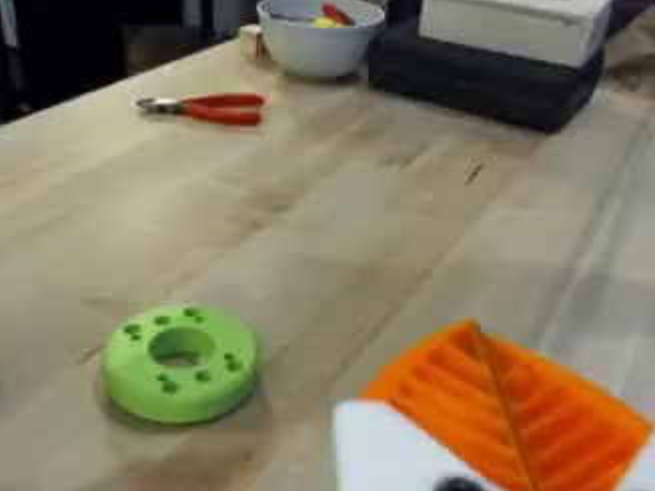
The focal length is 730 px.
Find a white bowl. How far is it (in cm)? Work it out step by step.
Position in the image: (315, 51)
Endpoints: (263, 36), (375, 36)
Span in the image = 375 - 263 = 112 px
Actual span: about 12.8 cm
Depth = focal length * actual span / span in the image = 730 * 12.8 / 112 = 83.4 cm
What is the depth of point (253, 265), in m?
0.53
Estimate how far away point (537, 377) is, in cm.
14.8
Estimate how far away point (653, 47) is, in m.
1.46
